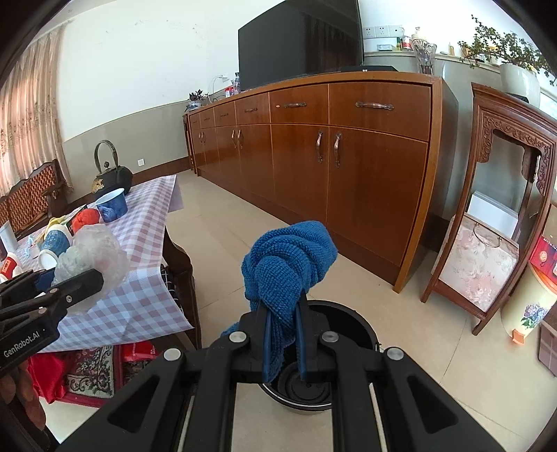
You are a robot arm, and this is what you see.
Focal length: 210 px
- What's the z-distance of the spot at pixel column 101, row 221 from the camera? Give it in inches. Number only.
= 14.1
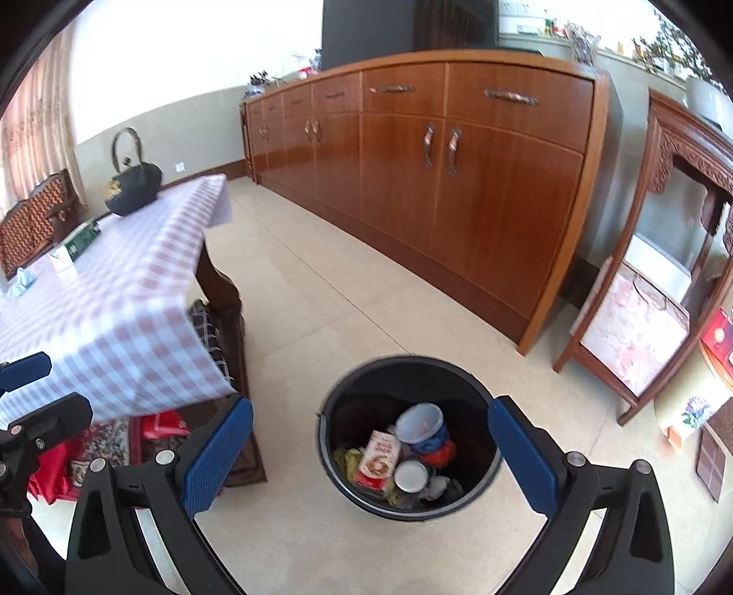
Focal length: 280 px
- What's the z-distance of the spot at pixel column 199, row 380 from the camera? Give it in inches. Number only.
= 9.4
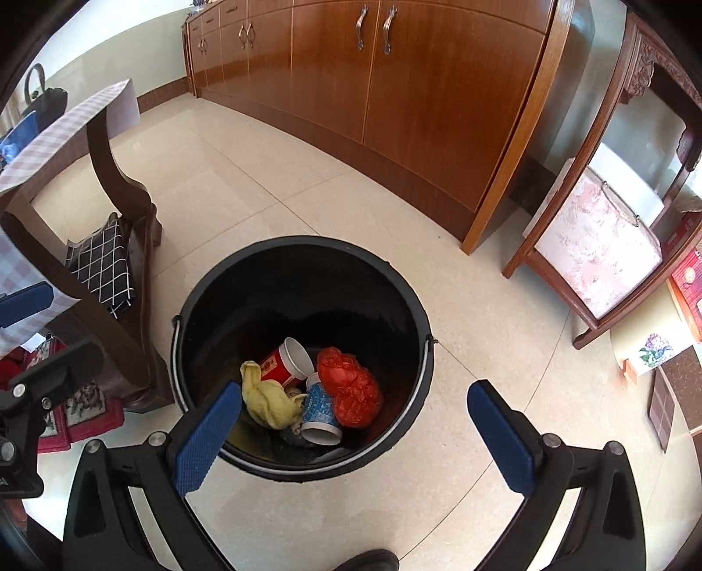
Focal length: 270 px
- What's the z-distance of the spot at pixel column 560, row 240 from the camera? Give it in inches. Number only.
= 18.1
